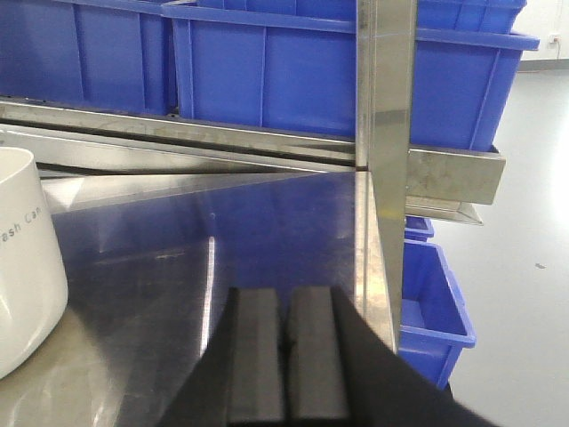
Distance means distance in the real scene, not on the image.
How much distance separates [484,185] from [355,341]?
52.9cm

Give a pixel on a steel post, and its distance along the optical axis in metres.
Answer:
(387, 116), 0.484 metres

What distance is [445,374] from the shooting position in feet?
3.457

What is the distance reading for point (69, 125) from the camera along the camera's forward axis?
625 millimetres

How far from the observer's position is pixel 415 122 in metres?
0.569

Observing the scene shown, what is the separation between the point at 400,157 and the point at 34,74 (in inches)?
21.96

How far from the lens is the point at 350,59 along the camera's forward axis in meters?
0.536

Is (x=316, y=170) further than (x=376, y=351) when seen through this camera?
Yes

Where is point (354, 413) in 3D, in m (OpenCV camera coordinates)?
(0.011, 0.035, 0.073)

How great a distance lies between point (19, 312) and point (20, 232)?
0.161ft

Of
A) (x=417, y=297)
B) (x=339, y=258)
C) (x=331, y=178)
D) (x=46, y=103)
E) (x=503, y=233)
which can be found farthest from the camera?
(x=503, y=233)

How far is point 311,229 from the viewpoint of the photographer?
1.396 ft

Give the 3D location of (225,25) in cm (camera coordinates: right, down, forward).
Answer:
(-7.4, -22.0, 55.4)

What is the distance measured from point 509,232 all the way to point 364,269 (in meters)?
1.921

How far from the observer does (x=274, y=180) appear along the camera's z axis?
539 mm

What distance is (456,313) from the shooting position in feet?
3.672

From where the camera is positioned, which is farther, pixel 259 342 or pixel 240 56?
pixel 240 56

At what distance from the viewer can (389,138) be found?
1.615 ft
